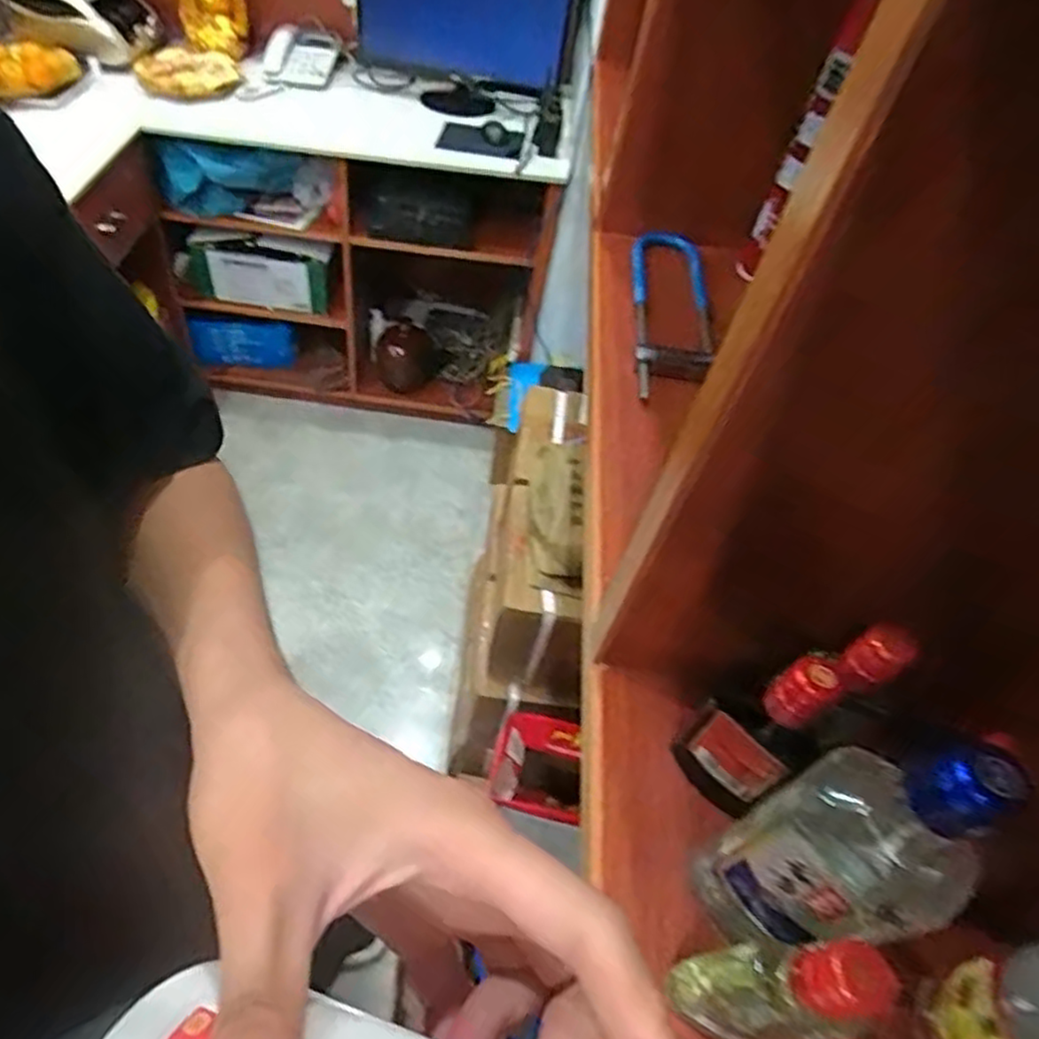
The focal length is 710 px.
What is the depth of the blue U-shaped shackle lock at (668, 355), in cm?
84.5
